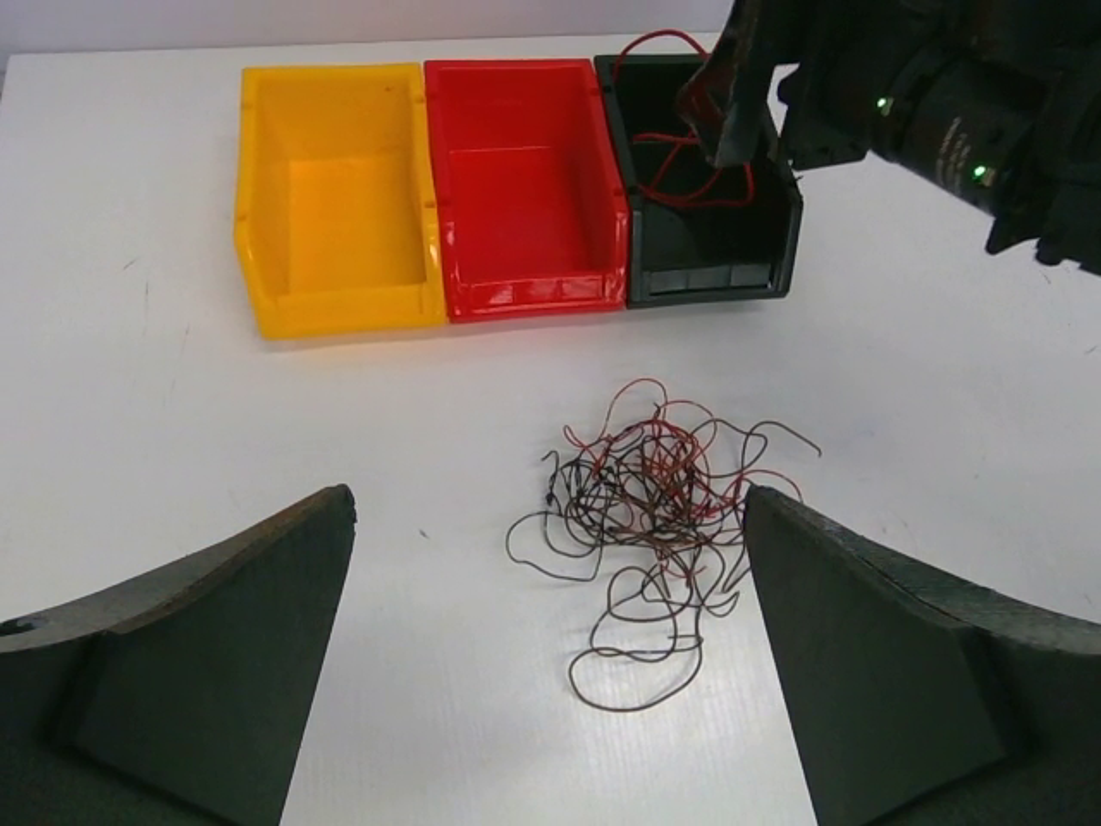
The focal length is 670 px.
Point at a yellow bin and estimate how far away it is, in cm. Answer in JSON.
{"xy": [338, 222], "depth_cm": 49.2}
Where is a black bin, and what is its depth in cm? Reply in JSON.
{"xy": [713, 253], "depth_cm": 49.9}
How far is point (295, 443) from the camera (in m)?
0.431
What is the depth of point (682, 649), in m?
0.401
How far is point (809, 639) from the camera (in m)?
0.111
